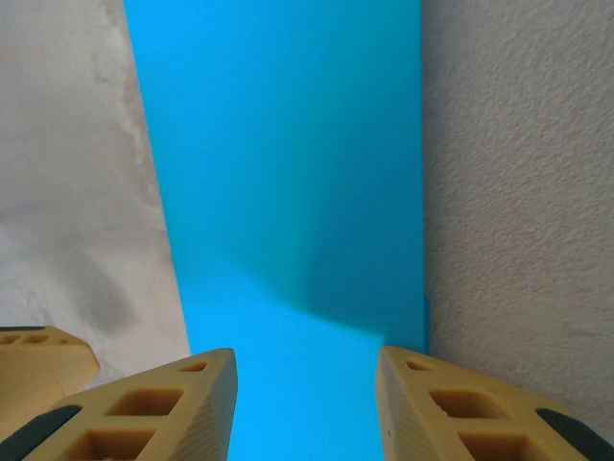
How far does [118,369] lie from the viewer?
22.6cm

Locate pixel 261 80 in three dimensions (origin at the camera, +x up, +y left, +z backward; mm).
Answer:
(40, 12, -101)

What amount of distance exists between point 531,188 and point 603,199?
0.037ft

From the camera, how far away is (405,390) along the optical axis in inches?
2.77

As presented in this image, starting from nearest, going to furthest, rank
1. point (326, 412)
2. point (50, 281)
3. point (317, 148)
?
point (317, 148), point (326, 412), point (50, 281)

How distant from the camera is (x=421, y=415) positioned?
62mm

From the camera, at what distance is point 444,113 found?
77 millimetres

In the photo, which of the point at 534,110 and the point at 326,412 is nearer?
the point at 534,110

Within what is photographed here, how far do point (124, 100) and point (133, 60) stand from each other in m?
0.018

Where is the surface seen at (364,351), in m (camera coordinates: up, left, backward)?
(-0.034, -0.016, -0.103)

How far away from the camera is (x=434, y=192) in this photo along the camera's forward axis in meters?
0.083

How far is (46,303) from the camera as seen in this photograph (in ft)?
0.914

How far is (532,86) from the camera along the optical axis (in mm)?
67

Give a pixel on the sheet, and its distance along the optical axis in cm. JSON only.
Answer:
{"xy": [289, 163], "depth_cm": 10.3}

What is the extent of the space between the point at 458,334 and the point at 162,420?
66 mm

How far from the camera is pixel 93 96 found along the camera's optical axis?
0.158 m

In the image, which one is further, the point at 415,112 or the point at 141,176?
the point at 141,176

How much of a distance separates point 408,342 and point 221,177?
0.242ft
